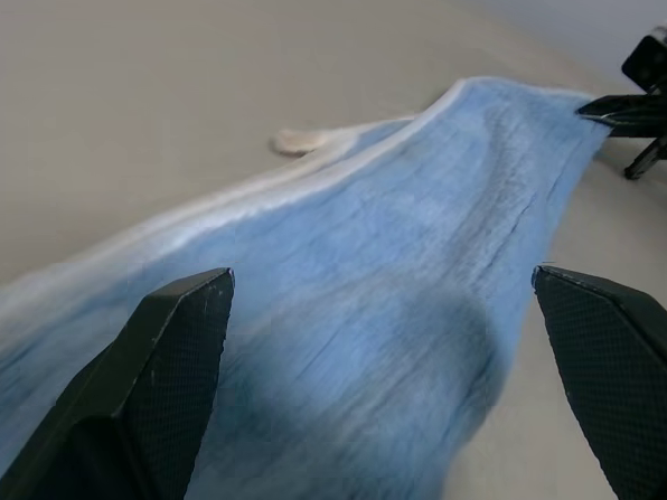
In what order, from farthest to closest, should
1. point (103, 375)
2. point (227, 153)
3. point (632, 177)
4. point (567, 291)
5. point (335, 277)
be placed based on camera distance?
point (632, 177), point (227, 153), point (335, 277), point (567, 291), point (103, 375)

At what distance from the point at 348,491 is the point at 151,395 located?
0.048 metres

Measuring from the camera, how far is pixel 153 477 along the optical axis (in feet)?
0.210

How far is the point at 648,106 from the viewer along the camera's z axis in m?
0.329

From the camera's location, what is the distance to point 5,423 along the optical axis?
0.091 metres

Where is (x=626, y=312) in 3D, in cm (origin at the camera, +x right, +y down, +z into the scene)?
(4.8, 1.0, 7.1)

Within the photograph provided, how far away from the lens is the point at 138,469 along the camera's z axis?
0.061 m

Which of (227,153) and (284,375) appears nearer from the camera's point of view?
(284,375)

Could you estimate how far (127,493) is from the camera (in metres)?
0.062

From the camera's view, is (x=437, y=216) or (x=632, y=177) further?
(x=632, y=177)

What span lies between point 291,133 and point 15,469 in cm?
18.7

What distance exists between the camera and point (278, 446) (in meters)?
0.095

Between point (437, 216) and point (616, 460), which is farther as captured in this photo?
point (437, 216)

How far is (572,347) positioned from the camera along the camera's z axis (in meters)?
0.087

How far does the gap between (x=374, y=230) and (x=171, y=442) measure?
107mm

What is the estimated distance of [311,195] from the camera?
16.5 centimetres

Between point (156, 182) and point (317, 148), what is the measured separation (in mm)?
80

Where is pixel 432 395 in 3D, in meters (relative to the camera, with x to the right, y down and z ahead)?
(0.024, 0.036, 0.108)

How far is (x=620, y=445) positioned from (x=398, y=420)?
4.6cm

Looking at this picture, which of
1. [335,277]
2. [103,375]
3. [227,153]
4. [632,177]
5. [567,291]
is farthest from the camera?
[632,177]

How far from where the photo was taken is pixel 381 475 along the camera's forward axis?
94 millimetres

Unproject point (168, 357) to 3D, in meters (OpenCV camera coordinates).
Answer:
(-0.026, 0.017, 0.069)

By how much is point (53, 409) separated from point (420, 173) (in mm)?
177
